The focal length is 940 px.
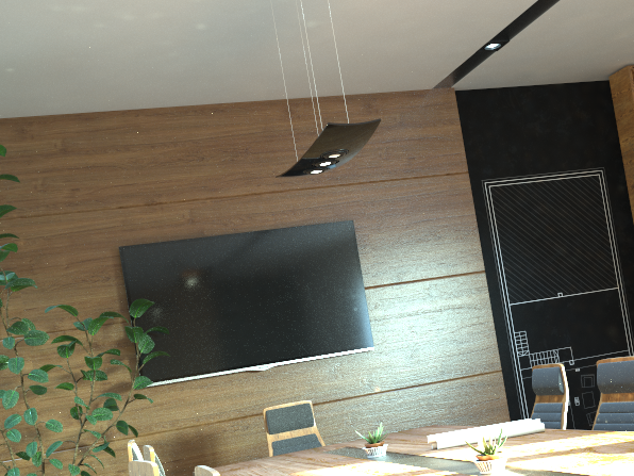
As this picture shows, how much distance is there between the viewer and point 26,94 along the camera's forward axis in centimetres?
730

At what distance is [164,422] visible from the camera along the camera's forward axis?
7.69 metres

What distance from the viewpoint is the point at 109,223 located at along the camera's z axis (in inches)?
309

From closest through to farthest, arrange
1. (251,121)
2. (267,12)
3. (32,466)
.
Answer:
(267,12)
(32,466)
(251,121)

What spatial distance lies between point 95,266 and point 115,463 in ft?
5.25

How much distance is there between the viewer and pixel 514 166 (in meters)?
9.10

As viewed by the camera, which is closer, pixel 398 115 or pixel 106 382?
pixel 106 382

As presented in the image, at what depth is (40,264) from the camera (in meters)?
7.65

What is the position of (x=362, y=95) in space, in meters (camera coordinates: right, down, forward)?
(0.41, -1.27, 8.67)

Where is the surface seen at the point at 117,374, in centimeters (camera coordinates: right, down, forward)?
(-162, 111, 766)

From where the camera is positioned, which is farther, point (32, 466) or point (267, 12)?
point (32, 466)

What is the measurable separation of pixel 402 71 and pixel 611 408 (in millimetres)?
3809

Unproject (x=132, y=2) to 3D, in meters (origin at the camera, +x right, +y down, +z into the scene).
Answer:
(-1.11, -1.41, 5.96)

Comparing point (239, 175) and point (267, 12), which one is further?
point (239, 175)

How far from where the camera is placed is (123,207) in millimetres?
7918

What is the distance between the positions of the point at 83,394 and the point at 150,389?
53cm

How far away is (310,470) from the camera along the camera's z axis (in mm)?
5169

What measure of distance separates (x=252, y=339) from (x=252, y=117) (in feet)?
6.32

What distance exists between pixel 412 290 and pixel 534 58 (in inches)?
90.4

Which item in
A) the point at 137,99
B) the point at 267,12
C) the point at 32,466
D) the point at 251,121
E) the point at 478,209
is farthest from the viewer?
the point at 478,209

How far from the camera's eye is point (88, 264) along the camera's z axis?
25.4ft

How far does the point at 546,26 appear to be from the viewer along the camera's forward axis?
7.59 metres

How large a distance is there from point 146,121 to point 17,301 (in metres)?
1.82
